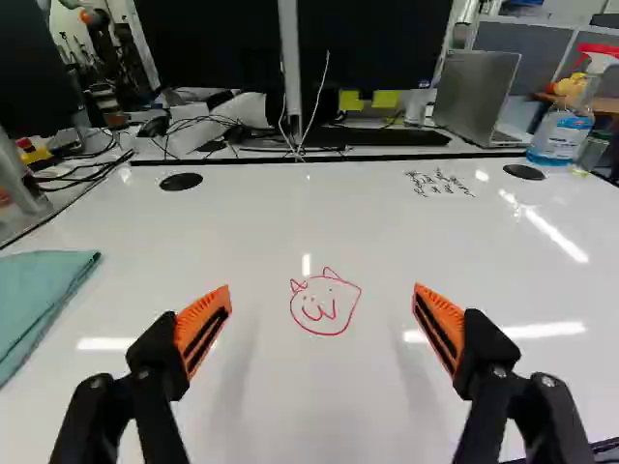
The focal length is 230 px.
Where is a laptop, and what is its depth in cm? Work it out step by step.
Pixel: (478, 96)
Opposite edges: (475, 51), (478, 145)
Size in the image = √((478 - 475)² + (145 - 51)²) = 94 px
Actual size ≈ 26.8 cm
Depth = focal length × actual size / size in the image = 230 × 26.8 / 94 = 65.6 cm
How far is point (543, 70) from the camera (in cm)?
216.6
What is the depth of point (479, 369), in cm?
10.9
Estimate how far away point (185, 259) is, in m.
0.334
